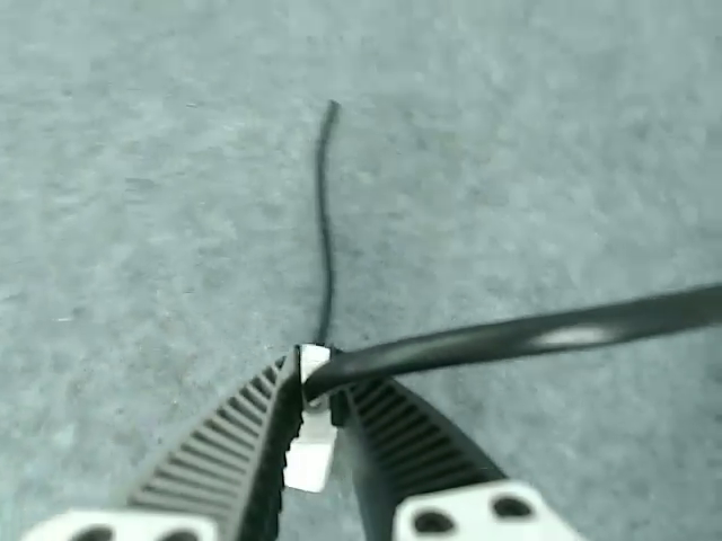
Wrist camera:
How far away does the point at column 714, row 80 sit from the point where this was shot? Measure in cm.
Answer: 21.9
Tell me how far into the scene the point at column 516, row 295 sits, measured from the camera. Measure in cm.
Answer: 20.2
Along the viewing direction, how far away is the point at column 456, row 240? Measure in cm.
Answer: 20.1
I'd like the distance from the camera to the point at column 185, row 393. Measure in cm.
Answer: 19.0
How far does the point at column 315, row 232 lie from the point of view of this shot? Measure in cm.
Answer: 20.0
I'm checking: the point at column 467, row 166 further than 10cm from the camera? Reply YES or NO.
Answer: YES.
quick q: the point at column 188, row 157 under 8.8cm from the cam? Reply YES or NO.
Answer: NO.
